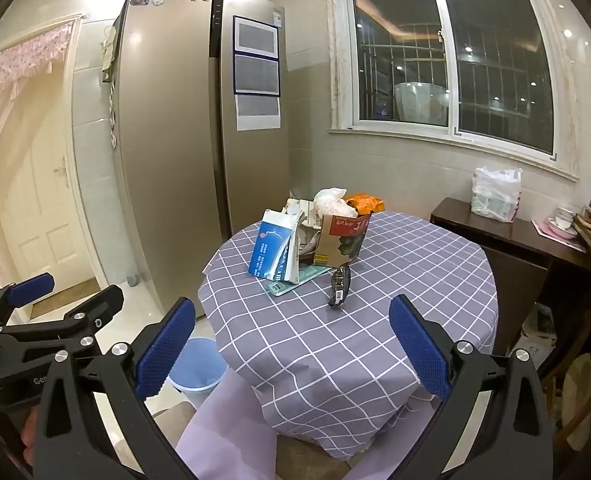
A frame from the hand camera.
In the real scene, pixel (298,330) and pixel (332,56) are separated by 163.3 cm, point to point.
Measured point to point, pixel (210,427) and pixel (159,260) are 83.7 cm apart.
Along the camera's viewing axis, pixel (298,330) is 28.0 cm out.
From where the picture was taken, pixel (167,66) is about 67.2 cm away.
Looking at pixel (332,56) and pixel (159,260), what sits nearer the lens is pixel (159,260).
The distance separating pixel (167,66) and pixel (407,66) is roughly 136.0 cm.
